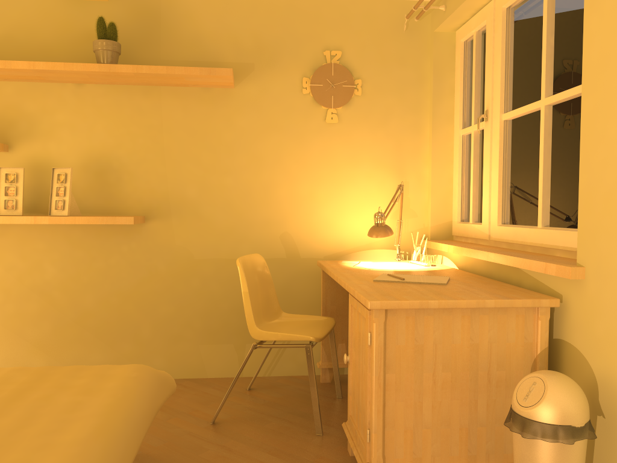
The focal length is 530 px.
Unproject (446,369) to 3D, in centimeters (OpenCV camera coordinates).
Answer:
(48, 48, 186)

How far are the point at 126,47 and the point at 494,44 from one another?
204cm

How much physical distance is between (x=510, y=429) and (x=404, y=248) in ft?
5.86

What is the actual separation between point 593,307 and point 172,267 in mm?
2256

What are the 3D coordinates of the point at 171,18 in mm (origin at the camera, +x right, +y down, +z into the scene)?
(-799, -1242, 3115)

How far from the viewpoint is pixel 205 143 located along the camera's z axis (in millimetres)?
3165

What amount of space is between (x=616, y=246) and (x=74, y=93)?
283cm

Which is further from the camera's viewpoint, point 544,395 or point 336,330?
point 336,330

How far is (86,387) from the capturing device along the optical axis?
69.9 inches

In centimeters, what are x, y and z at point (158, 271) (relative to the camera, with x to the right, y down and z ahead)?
(-89, 24, 317)

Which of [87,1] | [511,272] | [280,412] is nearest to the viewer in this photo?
[511,272]

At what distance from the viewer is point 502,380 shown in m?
1.88

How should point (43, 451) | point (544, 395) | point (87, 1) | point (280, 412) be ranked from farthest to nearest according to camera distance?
point (87, 1) > point (280, 412) > point (544, 395) > point (43, 451)

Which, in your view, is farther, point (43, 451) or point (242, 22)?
point (242, 22)

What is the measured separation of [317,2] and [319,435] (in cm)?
242

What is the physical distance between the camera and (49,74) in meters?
2.87

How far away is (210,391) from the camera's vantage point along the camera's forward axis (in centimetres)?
299

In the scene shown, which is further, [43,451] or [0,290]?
[0,290]

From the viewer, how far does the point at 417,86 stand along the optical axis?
3.29m

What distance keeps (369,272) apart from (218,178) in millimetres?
1155

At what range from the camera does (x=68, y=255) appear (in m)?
3.11

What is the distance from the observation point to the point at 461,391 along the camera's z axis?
6.13 ft

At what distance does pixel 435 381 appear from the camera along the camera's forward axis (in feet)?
6.09
